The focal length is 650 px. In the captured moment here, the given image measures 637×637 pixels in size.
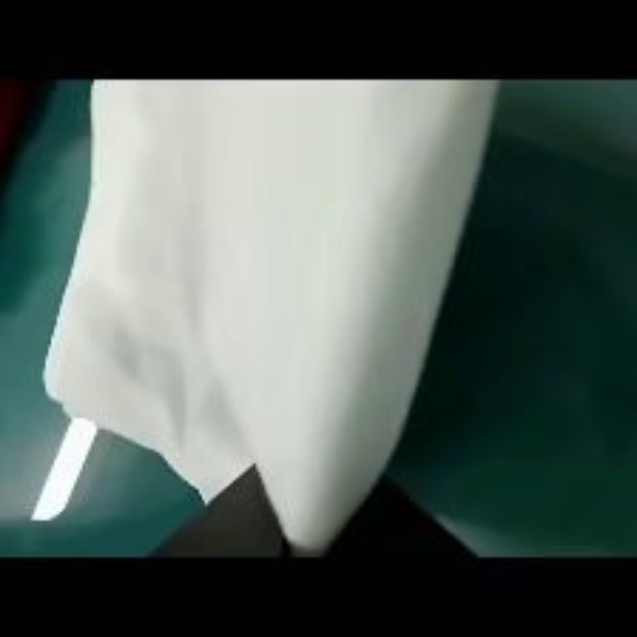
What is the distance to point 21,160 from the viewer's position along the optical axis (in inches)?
16.70

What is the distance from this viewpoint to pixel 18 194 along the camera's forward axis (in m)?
0.426

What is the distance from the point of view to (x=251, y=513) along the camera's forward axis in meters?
0.120

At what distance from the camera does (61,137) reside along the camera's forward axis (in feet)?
1.297

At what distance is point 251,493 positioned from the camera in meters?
0.130
